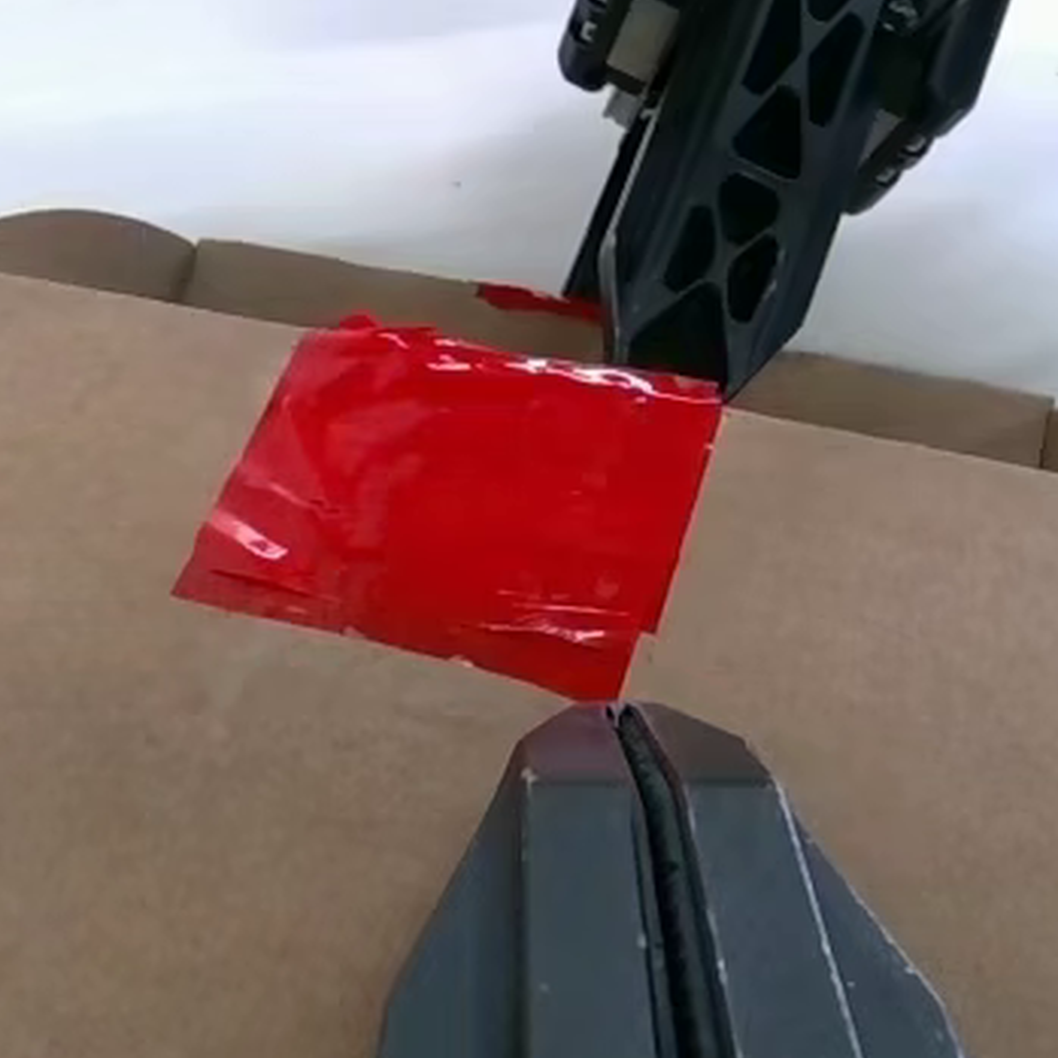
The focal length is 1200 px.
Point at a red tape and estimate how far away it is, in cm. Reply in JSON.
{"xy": [444, 498], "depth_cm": 11.9}
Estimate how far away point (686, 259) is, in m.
0.15
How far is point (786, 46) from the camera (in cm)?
14.8
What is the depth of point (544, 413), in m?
0.12
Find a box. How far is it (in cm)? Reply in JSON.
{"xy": [19, 865], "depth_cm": 9.8}
